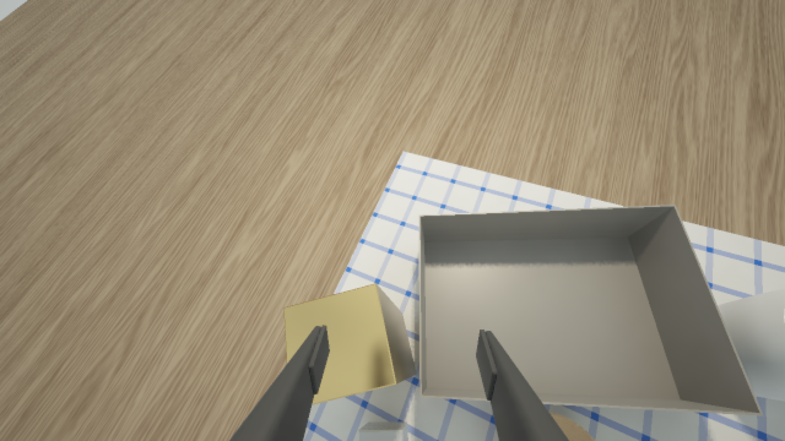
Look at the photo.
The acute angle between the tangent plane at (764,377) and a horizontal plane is 88°.
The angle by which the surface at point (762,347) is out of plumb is 2°.
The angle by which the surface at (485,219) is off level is 89°.
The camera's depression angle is 63°.
